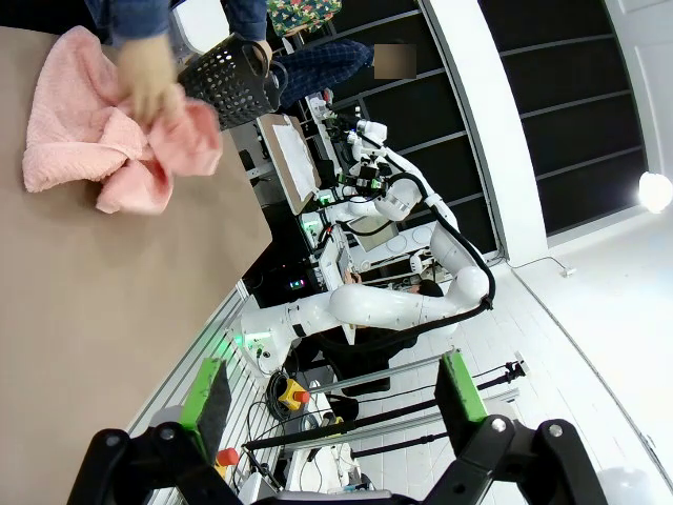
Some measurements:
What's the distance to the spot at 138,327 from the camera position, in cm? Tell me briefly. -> From the viewpoint of this photo, the spot at 138,327 is 50.6 centimetres away.
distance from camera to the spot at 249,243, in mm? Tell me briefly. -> The estimated depth of the spot at 249,243 from the camera is 1020 millimetres.
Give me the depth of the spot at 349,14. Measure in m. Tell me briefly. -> The spot at 349,14 lies at roughly 4.000 metres from the camera.
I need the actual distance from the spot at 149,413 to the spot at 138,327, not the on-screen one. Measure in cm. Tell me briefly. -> From the spot at 149,413 to the spot at 138,327 it is 23.6 centimetres.
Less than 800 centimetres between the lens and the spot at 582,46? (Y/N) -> Y
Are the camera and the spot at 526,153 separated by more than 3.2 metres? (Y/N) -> Y
